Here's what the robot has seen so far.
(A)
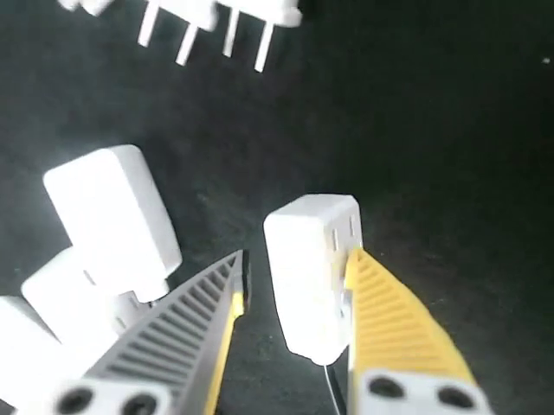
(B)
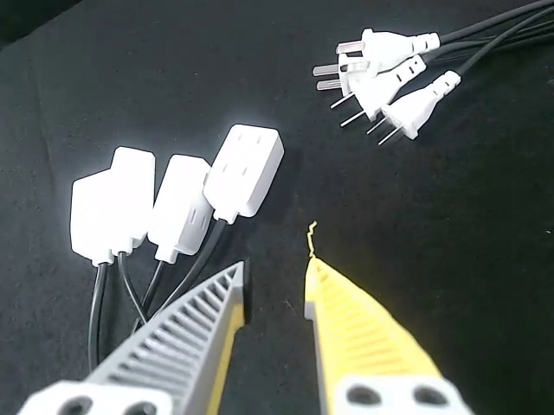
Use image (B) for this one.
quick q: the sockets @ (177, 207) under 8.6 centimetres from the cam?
No
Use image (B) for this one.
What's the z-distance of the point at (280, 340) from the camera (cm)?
Somewhere near 18.7 centimetres.
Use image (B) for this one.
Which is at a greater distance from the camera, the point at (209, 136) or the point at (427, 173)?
It's the point at (209, 136).
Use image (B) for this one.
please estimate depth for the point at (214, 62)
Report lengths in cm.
Somewhere near 28.3 centimetres.
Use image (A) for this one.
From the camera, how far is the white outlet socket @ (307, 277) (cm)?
It's about 11.0 centimetres away.
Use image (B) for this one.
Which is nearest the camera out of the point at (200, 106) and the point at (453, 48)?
The point at (453, 48), by the look of it.
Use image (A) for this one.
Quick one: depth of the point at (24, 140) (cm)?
It's roughly 15.6 centimetres from the lens.
